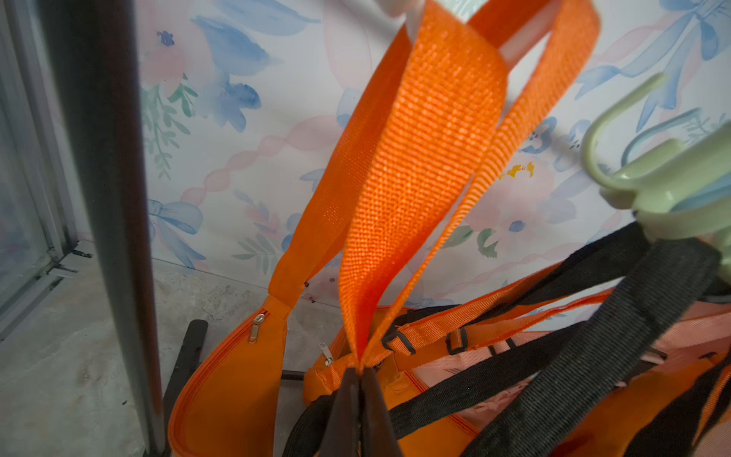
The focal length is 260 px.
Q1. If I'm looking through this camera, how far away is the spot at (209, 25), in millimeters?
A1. 274 millimeters

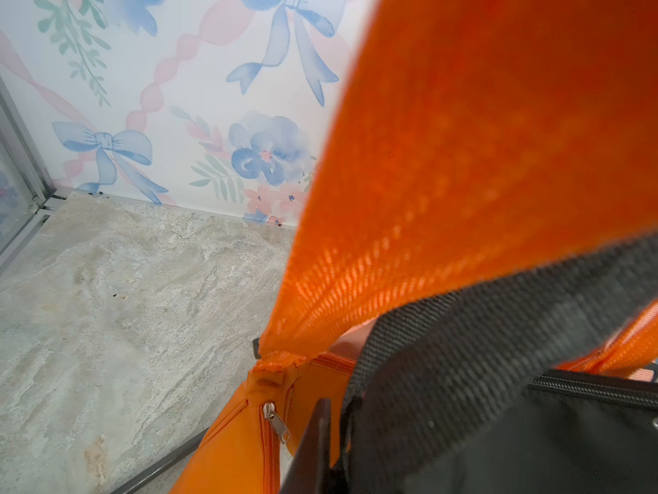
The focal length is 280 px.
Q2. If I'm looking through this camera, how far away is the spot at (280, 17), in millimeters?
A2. 396 millimeters

